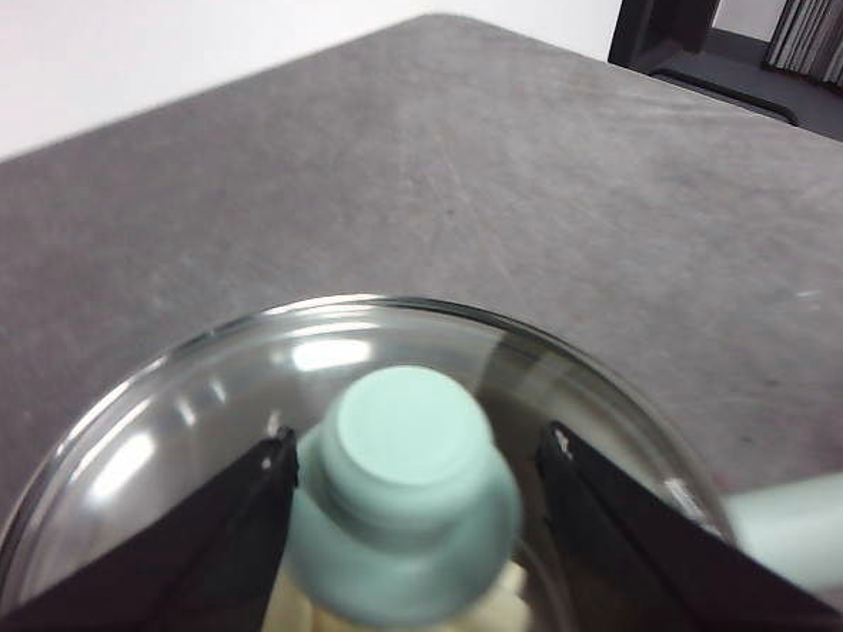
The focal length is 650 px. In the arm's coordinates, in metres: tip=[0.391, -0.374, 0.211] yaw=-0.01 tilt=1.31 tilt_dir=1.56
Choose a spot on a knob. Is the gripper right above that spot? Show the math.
Knob: at (405, 447)
Spot straight below the gripper: (425, 446)
Gap right in the picture ≈ -0.004 m
Gap up in the picture ≈ -0.007 m
Picture right, in the arm's axes = (cos(yaw), sin(yaw)) = (cos(-0.01), sin(-0.01)) = (1.000, -0.010)
Picture up, in the arm's axes = (-sin(yaw), cos(yaw)) = (0.010, 1.000)
Move = gap right × picture right + gap up × picture up = -0.004 × (1.000, -0.010) + (-0.007) × (0.010, 1.000) = (-0.004, -0.007) m
New position = tip + move = (0.391, -0.374) + (-0.004, -0.007) = (0.387, -0.381) m
Length of the move = √((-0.004)² + (-0.007)²) = 0.008 m
Lined up (within 0.02 m)? 0.008 < 0.02, so yes
